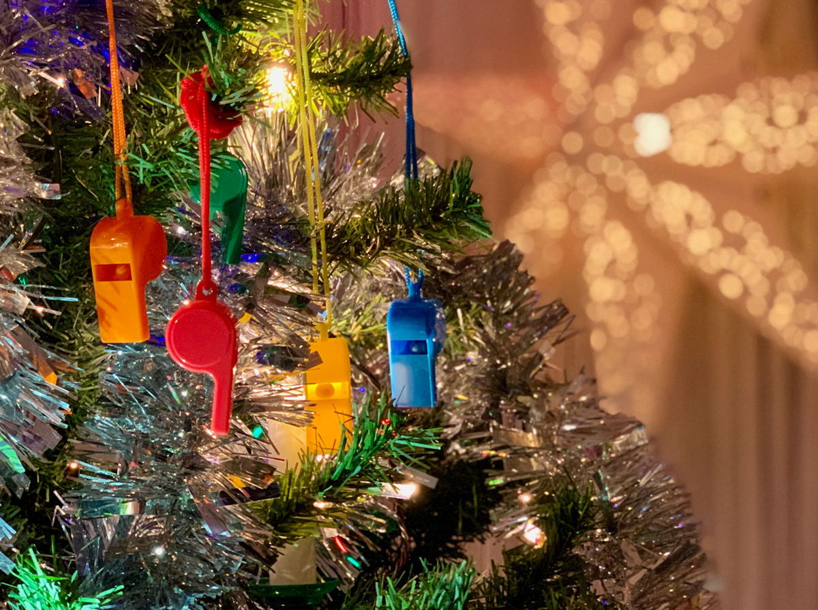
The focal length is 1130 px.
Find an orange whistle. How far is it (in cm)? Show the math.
Pixel: (125, 272)
Edge pixels: (120, 343), (128, 204)
Apparent size = √((128 - 120)² + (343 - 204)²) = 139 px
True size ≈ 4.8 cm
Depth = focal length · true size / apparent size = 1130 · 4.8 / 139 = 39.0 cm
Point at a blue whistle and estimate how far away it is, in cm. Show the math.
Pixel: (414, 345)
Edge pixels: (414, 405), (420, 271)
Apparent size = √((420 - 414)² + (405 - 271)²) = 134 px
True size ≈ 5.6 cm
Depth = focal length · true size / apparent size = 1130 · 5.6 / 134 = 47.2 cm
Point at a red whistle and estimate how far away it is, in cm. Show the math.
Pixel: (207, 347)
Edge pixels: (199, 282), (226, 433)
Apparent size = √((226 - 199)² + (433 - 282)²) = 153 px
True size ≈ 5.2 cm
Depth = focal length · true size / apparent size = 1130 · 5.2 / 153 = 38.4 cm
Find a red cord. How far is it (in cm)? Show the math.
Pixel: (205, 129)
Edge pixels: (205, 65), (208, 294)
Apparent size = √((208 - 205)² + (294 - 65)²) = 229 px
True size ≈ 7.7 cm
Depth = focal length · true size / apparent size = 1130 · 7.7 / 229 = 38.0 cm
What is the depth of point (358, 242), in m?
0.457
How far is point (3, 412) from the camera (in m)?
0.385
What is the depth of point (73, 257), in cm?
42.5
